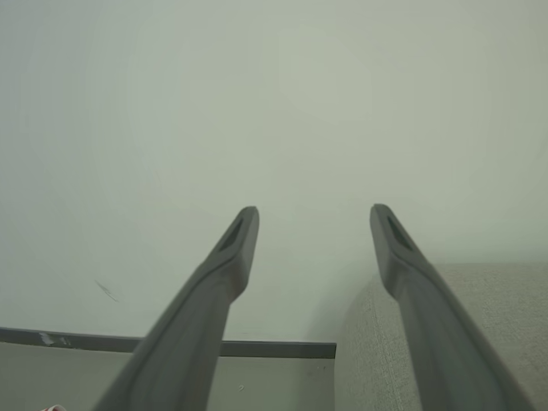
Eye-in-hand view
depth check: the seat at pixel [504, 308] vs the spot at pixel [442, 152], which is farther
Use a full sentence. Comparing the seat at pixel [504, 308] with the spot at pixel [442, 152], the object at greater depth is the spot at pixel [442, 152].
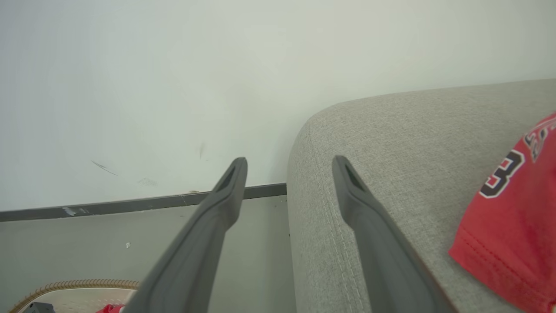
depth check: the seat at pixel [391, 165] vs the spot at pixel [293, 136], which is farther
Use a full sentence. Comparing the seat at pixel [391, 165] with the spot at pixel [293, 136], the object at greater depth is the spot at pixel [293, 136].
